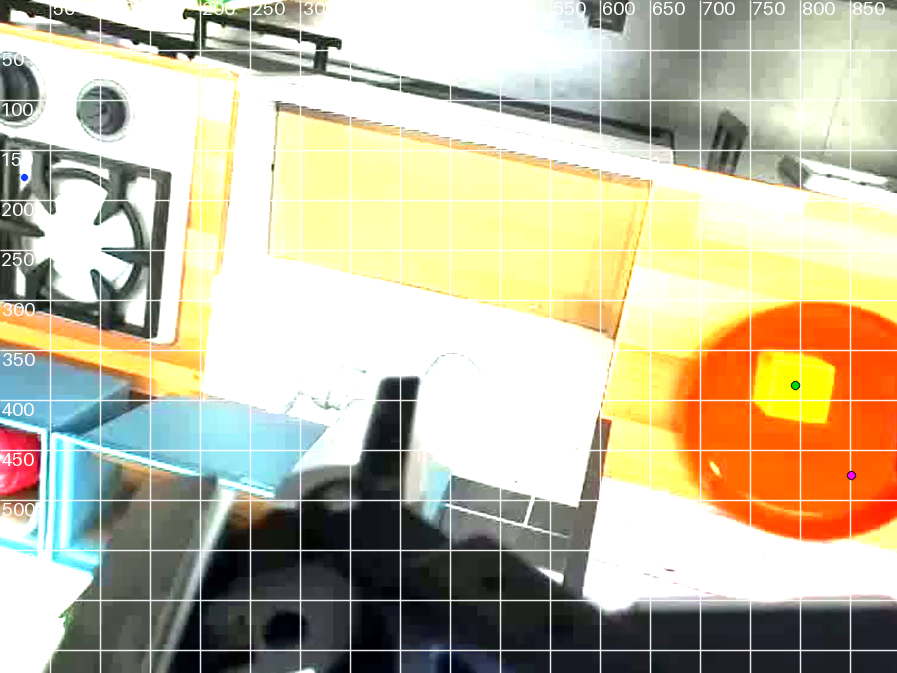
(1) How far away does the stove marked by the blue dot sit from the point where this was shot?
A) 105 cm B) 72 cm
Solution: B)
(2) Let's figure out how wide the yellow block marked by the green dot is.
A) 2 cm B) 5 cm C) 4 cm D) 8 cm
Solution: B)
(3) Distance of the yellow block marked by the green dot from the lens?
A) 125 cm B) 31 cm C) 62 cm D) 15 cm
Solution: C)
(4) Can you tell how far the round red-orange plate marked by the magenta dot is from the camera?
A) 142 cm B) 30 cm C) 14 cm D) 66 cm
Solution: D)
